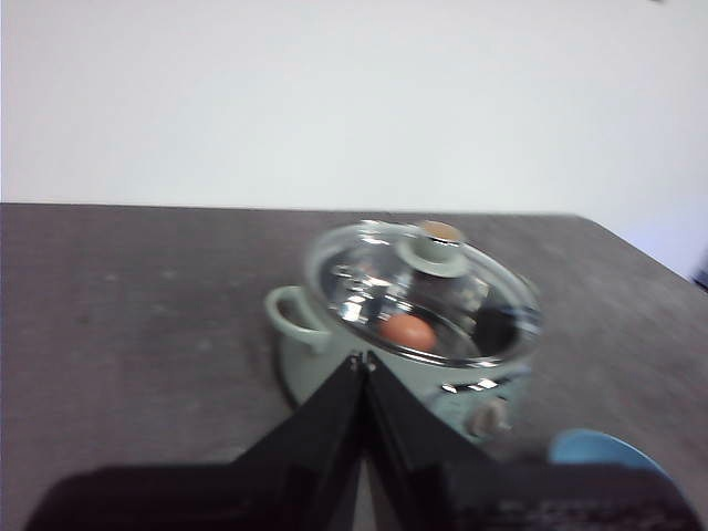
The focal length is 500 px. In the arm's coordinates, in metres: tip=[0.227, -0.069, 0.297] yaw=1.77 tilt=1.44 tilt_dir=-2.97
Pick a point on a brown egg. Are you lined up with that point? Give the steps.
Brown egg: at (409, 331)
Spot straight below the gripper: below the picture
Error right in the picture ≈ 0.091 m
Error up in the picture ≈ 0.317 m
Picture right, in the arm's axes = (cos(yaw), sin(yaw)) = (cos(1.77), sin(1.77)) = (-0.198, 0.980)
Picture up, in the arm's axes = (-sin(yaw), cos(yaw)) = (-0.980, -0.198)
Move = error right * picture right + error up * picture up = 0.091 * (-0.198, 0.980) + 0.317 * (-0.980, -0.198) = (-0.329, 0.026) m
Target = tip + move = (0.227, -0.069) + (-0.329, 0.026) = (-0.102, -0.043) m
Distance to move = sqrt((-0.329)^2 + 0.026^2) = 0.330 m
Lined up (within 0.02 m)? 0.330 >= 0.02, so no
